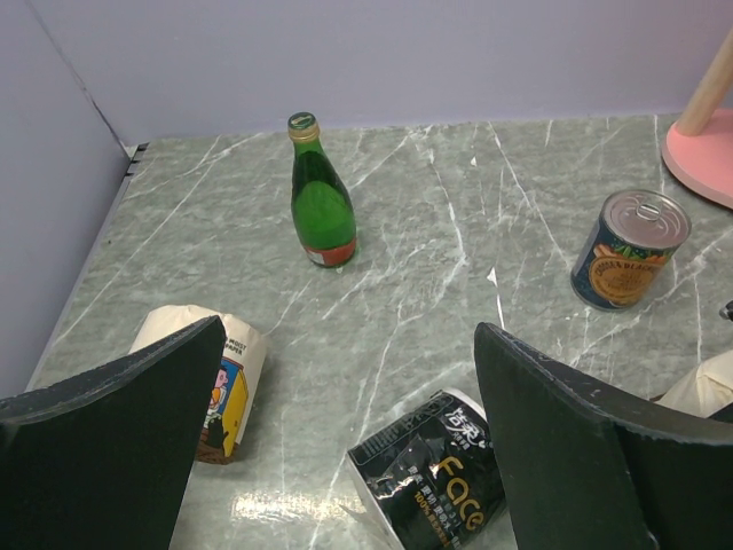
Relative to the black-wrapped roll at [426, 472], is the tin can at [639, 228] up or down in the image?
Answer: up
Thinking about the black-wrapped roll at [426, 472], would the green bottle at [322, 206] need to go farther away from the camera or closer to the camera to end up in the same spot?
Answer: closer
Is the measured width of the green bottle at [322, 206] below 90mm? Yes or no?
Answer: yes
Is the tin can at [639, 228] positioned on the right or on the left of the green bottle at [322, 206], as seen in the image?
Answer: right
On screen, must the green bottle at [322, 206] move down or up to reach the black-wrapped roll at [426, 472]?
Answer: down
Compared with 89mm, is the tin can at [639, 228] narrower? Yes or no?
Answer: yes
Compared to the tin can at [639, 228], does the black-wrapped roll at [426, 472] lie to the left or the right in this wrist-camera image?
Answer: left
